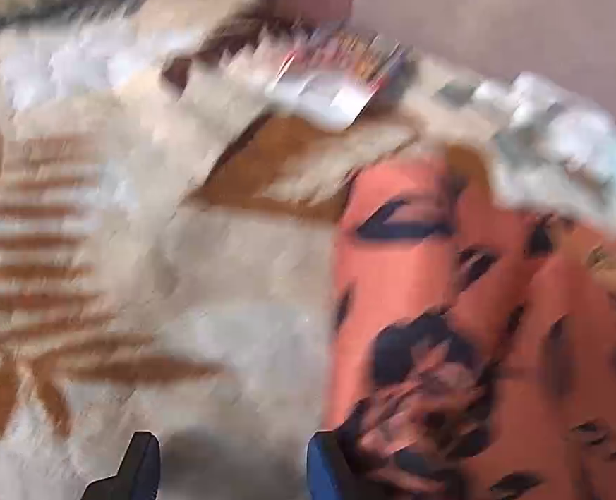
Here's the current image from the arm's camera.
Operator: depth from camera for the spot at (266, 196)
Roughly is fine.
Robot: 8 inches
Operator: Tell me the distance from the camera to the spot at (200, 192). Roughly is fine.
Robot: 7 inches
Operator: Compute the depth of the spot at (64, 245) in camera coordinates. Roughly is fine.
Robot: 6 inches
